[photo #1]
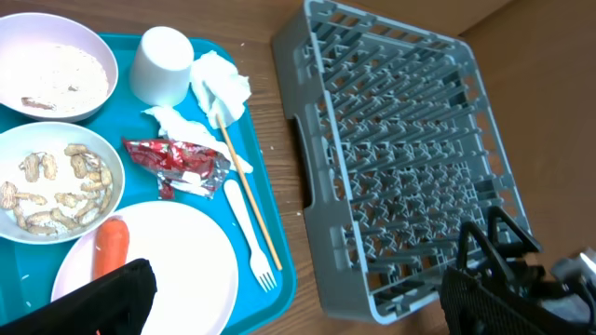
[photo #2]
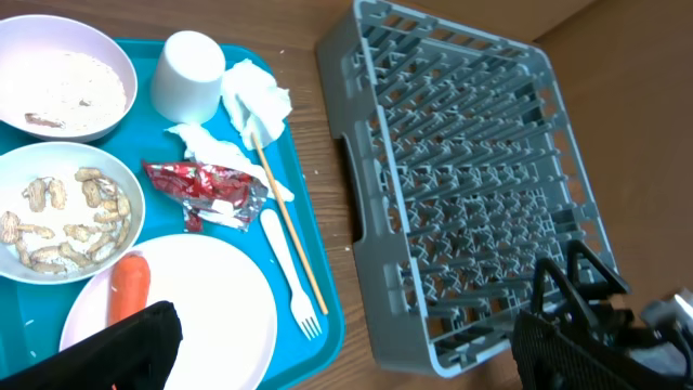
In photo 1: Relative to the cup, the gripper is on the right.
